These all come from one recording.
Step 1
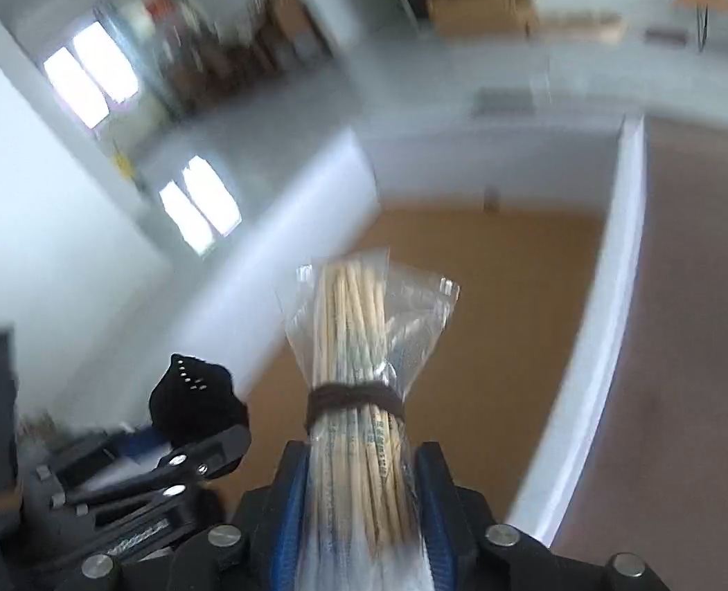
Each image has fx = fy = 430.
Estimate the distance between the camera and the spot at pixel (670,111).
About 0.41 m

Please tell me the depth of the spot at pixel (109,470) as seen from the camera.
About 0.21 m

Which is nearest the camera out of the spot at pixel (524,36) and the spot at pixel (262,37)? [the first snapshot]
The spot at pixel (524,36)

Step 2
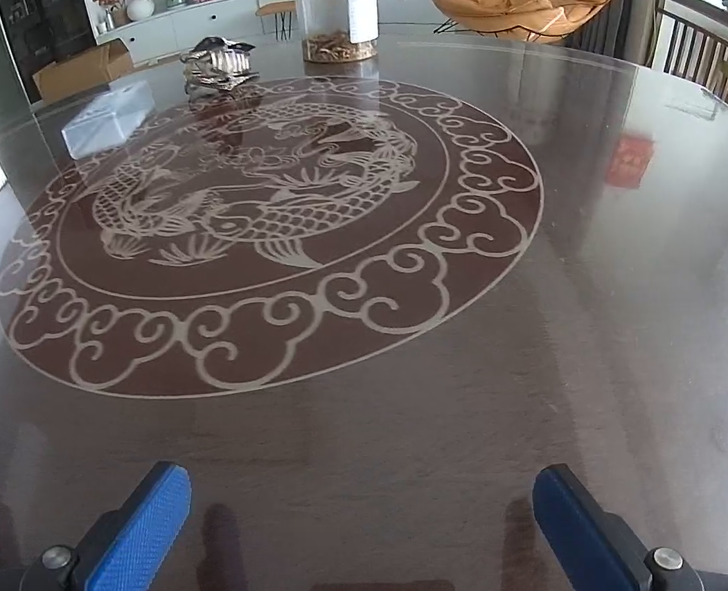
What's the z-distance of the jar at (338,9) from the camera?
About 0.37 m

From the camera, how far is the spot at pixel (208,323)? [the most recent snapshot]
About 0.17 m

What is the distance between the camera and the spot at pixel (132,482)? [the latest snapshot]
About 0.12 m

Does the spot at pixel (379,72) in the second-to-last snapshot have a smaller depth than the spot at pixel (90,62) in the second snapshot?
No

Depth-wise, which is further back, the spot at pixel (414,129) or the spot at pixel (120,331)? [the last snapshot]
The spot at pixel (414,129)

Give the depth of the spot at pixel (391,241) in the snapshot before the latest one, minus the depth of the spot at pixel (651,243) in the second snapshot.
0.24 m

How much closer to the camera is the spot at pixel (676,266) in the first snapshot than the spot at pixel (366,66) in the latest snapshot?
0.12 m

